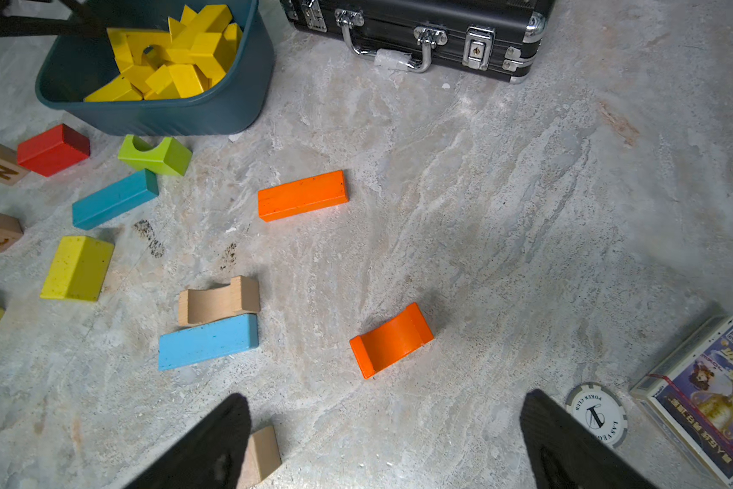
Q1. By how much, and which way, is the poker chip off to the side of the gripper in centimetres?
A1. right 16.5 cm

Q2. With a tolerance of 4 cm, is the gripper pointed at the orange arch block? Write 1 for yes and 0 for no.
A2. 0

Q3. Say whether the card box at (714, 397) is left of the gripper. Write 1 for yes and 0 for no.
A3. 0

Q4. Compute the up-down displacement of the poker chip from the gripper's pointing axis in the gripper's frame. Report lengths in centimetres.
A4. down 11.4 cm

Q5. What's the approach distance from the fingertips to the orange arch block in centimetres?
A5. 11.9 cm

